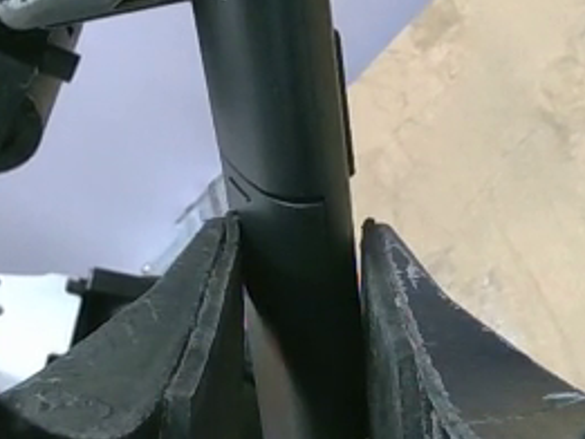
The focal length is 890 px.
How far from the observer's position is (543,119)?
495mm

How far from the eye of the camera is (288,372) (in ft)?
0.447

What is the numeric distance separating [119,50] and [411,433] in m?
0.623

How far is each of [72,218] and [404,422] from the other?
2.263ft

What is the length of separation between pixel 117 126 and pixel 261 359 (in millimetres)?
594

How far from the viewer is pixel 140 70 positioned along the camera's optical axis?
0.687 metres

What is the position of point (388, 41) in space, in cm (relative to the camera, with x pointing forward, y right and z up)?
(69.9, 7.7, 14.3)

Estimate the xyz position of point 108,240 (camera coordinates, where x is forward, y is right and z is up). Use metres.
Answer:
(0.772, -0.159, -0.017)

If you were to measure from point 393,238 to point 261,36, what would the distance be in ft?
0.125

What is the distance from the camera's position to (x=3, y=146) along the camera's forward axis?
0.289 meters

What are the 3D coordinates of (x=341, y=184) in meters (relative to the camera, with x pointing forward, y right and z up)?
(0.125, 0.007, 0.005)

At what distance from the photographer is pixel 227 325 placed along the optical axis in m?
0.110

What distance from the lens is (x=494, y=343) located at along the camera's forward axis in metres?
0.093

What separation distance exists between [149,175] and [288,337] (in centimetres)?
62.3

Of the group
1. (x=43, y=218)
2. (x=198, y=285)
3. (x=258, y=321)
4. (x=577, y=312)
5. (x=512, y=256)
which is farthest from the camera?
(x=43, y=218)

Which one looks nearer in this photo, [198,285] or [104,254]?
[198,285]

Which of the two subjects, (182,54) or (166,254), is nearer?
(182,54)

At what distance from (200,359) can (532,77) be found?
18.35 inches

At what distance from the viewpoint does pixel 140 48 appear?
676 millimetres

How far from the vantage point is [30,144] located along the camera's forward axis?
294 millimetres

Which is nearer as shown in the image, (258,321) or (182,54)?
(258,321)

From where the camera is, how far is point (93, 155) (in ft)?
2.370

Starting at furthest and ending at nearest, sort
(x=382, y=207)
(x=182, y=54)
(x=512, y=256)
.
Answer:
(x=182, y=54) > (x=382, y=207) > (x=512, y=256)
